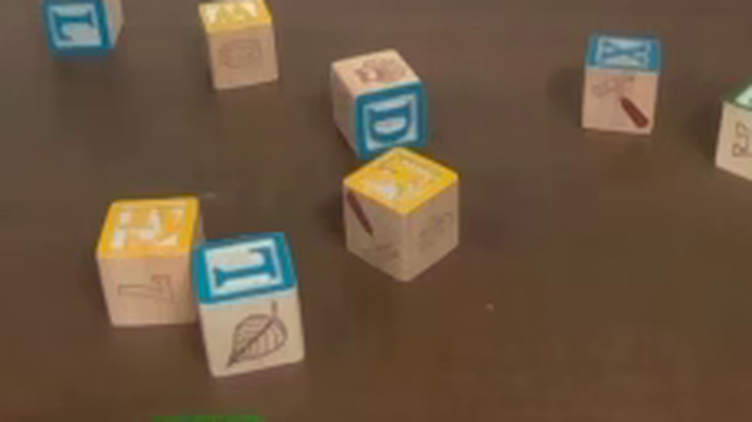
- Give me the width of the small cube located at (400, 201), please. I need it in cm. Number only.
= 4.0
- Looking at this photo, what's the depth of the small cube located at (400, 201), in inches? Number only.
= 14.3
